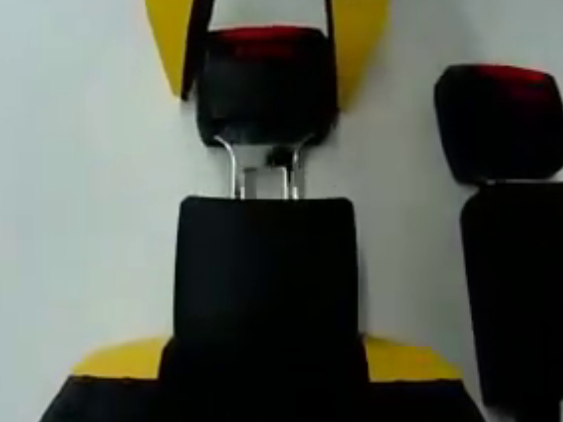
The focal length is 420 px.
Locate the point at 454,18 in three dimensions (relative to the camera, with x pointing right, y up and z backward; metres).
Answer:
(0.094, 0.098, -0.193)

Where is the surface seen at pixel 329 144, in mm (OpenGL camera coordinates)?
(19, 26, -162)

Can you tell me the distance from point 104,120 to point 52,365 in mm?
101

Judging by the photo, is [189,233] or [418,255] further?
[418,255]

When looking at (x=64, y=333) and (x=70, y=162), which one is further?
(x=70, y=162)

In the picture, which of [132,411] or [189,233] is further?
[189,233]

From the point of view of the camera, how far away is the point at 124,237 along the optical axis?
0.477 feet

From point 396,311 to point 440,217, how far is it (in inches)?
1.56

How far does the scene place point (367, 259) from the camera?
0.146 m

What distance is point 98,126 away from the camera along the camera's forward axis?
0.532 feet

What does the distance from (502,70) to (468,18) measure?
72mm

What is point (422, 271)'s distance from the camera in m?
0.145

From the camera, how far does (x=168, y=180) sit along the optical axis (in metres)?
0.154

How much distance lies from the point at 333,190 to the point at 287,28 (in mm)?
62

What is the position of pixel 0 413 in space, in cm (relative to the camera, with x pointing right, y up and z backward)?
(-9.9, -8.0, -11.7)

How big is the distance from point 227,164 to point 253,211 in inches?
1.93

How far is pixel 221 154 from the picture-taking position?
15.9cm

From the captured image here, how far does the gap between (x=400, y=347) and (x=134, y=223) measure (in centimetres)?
10.0

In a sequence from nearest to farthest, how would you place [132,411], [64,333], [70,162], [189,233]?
1. [132,411]
2. [189,233]
3. [64,333]
4. [70,162]

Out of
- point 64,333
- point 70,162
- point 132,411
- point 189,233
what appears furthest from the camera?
point 70,162

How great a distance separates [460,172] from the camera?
0.484 ft

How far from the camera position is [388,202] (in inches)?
6.08

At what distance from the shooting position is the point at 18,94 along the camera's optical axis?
167 mm
